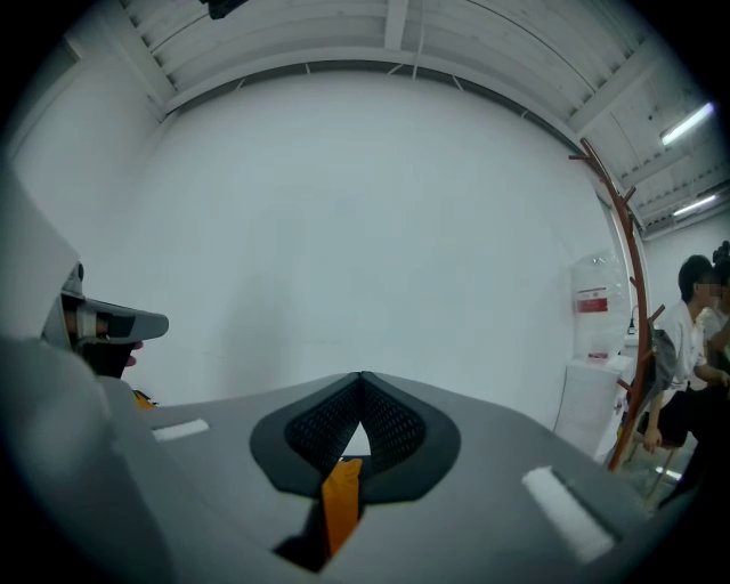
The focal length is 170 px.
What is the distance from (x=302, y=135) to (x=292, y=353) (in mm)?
861

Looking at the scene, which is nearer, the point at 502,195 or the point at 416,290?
the point at 416,290

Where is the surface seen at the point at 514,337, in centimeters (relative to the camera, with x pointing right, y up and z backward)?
(53.6, -17.4, -49.1)

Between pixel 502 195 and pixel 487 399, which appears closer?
pixel 487 399

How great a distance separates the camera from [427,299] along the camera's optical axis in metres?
0.496

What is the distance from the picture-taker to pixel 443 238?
20.71 inches

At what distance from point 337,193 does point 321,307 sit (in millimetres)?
380

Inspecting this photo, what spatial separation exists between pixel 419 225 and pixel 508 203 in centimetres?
46.5

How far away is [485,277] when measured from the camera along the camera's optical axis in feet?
1.688

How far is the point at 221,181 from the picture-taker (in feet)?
1.739

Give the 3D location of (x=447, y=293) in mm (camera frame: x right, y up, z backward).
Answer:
(254, -16, -501)

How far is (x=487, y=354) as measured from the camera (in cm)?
47.9

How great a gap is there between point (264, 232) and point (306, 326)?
0.340 metres

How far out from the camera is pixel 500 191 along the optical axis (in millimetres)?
575

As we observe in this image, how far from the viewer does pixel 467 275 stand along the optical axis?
51.2 cm

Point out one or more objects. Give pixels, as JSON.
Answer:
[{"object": "person", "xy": [689, 348]}]

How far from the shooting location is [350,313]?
1.580ft
